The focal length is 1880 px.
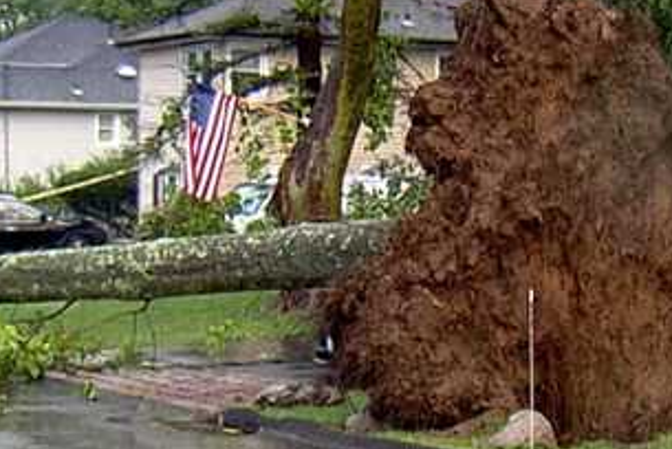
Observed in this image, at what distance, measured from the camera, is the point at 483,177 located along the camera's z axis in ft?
44.9

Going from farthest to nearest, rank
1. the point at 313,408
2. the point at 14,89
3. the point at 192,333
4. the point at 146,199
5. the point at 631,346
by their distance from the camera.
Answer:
the point at 14,89 → the point at 146,199 → the point at 192,333 → the point at 313,408 → the point at 631,346

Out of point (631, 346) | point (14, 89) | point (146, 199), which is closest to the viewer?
point (631, 346)

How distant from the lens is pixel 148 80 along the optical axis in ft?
159

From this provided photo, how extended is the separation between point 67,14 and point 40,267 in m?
52.5

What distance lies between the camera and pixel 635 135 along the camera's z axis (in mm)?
13546

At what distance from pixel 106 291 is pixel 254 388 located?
2.36 m

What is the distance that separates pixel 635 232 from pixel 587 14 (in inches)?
64.2

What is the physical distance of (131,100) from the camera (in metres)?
56.4

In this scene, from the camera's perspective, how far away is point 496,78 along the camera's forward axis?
13.8 metres

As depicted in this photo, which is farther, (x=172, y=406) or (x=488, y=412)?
(x=172, y=406)

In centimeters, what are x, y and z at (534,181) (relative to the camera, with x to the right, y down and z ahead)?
(140, -31, 1355)

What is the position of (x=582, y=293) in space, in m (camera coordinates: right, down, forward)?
(1.73, 0.49, 13.48)

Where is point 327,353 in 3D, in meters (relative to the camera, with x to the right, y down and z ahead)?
(-0.09, 1.29, 18.85)

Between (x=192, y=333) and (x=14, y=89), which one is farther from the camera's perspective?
(x=14, y=89)

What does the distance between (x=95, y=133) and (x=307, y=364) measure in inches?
1476

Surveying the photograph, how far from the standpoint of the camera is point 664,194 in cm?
1350

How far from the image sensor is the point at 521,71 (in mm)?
13711

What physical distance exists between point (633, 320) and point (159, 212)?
13.9 metres

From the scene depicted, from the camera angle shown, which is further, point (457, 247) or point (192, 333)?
point (192, 333)

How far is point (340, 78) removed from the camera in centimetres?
2001

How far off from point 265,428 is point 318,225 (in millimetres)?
1971

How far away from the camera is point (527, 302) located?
13577 millimetres
